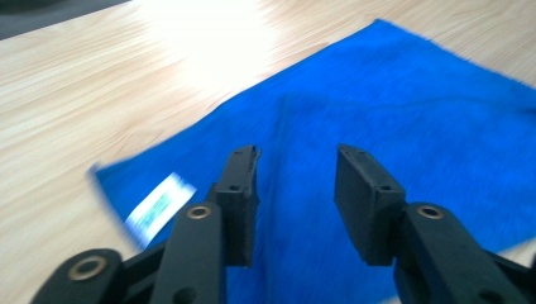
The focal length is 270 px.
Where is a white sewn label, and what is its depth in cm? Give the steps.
Location: (149, 217)
Endpoints: (134, 234), (183, 180)
Span in the image = √((183 − 134)² + (234 − 180)²) = 73 px
Actual span ≈ 4.0 cm
Distance = focal length × actual span ÷ span in the image = 270 × 4.0 ÷ 73 = 14.8 cm
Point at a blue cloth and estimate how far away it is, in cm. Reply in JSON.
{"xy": [384, 95], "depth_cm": 21.6}
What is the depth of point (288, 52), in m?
0.248
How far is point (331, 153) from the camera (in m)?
0.181
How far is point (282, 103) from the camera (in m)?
0.207
